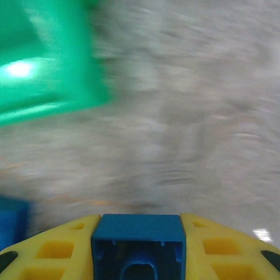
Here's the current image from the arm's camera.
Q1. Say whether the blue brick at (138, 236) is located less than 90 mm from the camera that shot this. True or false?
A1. true

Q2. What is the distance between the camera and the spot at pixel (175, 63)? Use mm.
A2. 110 mm

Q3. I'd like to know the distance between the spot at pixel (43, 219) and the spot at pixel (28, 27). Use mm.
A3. 102 mm

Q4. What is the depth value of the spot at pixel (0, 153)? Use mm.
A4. 125 mm

